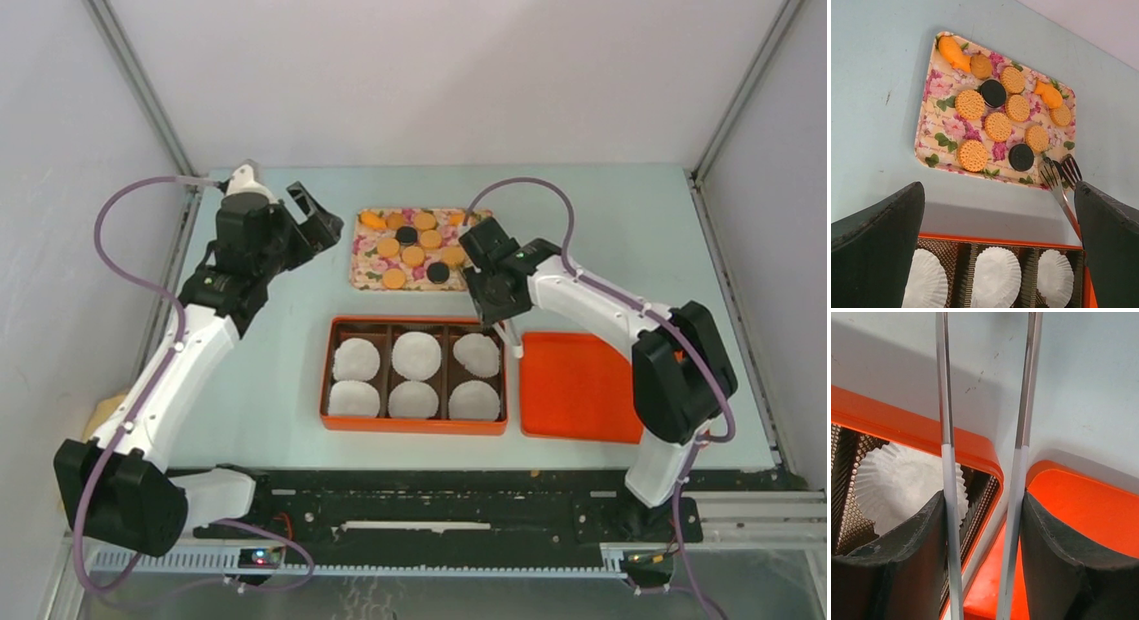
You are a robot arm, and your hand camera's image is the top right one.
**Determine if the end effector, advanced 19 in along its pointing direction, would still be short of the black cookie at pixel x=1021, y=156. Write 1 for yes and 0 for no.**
0

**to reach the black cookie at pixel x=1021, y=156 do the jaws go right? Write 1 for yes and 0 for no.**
1

